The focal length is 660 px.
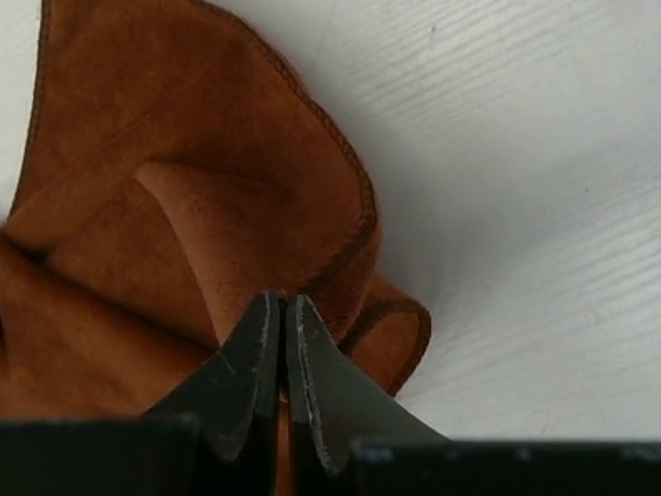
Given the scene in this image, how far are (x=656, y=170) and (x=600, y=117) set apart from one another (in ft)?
0.09

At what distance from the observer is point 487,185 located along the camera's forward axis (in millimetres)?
254

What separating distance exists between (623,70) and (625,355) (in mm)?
105

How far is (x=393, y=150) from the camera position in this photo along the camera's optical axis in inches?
10.24

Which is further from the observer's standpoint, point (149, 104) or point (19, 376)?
point (19, 376)

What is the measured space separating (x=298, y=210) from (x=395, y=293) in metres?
0.05

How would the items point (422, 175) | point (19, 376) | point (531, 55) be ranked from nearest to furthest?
point (531, 55) < point (422, 175) < point (19, 376)

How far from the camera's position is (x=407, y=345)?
261mm

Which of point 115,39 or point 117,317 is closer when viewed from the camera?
point 115,39

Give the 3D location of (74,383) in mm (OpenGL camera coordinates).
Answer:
(-124, -66, -311)

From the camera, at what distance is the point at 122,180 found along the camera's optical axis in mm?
293

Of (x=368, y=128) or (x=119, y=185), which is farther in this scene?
(x=119, y=185)

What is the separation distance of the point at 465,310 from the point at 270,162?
9.9cm

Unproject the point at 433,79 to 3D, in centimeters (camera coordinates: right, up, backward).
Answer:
(3.9, 6.4, -25.0)

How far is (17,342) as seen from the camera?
310mm

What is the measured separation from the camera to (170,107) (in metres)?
0.28

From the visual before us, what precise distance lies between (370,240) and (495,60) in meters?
0.08

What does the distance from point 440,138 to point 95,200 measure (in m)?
0.16

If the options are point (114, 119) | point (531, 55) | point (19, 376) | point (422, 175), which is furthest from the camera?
point (19, 376)

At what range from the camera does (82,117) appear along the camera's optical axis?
28.9 cm

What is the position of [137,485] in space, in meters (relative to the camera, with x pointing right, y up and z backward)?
(-0.010, -0.012, -0.032)

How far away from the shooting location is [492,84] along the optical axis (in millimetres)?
245

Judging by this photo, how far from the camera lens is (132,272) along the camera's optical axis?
0.983ft
